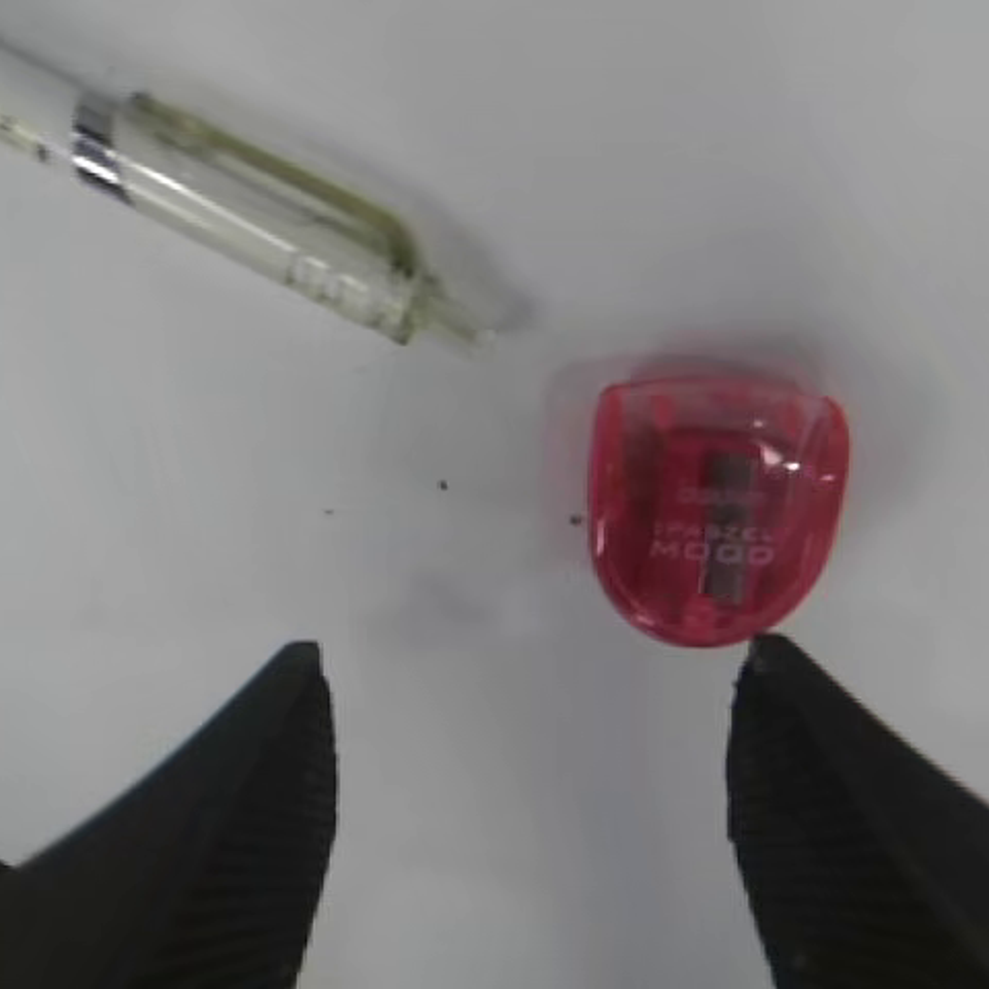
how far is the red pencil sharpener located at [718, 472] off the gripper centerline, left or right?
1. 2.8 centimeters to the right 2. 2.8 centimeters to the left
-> 1.
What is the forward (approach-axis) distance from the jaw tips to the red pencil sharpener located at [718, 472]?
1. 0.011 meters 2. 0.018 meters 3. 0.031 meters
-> 3.
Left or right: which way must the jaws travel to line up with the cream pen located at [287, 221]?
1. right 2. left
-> 2.
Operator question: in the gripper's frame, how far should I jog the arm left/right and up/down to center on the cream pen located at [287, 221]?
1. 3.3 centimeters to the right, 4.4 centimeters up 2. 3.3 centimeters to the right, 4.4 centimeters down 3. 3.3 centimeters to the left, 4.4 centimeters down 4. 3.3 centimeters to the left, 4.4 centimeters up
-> 4.
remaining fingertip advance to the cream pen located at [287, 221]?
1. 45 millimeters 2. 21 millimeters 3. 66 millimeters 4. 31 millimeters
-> 1.
